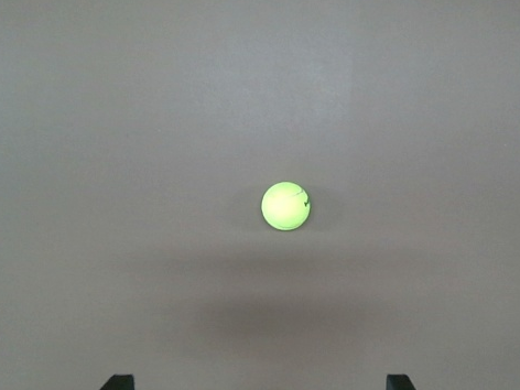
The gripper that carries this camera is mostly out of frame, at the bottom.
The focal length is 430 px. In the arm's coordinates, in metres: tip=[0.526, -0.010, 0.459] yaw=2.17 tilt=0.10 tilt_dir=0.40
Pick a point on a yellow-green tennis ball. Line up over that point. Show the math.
Yellow-green tennis ball: at (285, 206)
Going straight down, the gripper lands at: (286, 211)
Gap right in the image ≈ -0.001 m
Gap up in the image ≈ 0.007 m
Image right, in the arm's axes = (cos(yaw), sin(yaw)) = (cos(2.17), sin(2.17)) = (-0.564, 0.826)
Image up, in the arm's axes = (-sin(yaw), cos(yaw)) = (-0.826, -0.564)
Move = gap right × image right + gap up × image up = -0.001 × (-0.564, 0.826) + 0.007 × (-0.826, -0.564) = (-0.005, -0.005) m
Target = tip + move = (0.526, -0.010) + (-0.005, -0.005) = (0.521, -0.015) m
Length of the move = √((-0.005)² + (-0.005)²) = 0.007 m
Lined up before the move (within 0.02 m)? 0.007 < 0.02, so yes
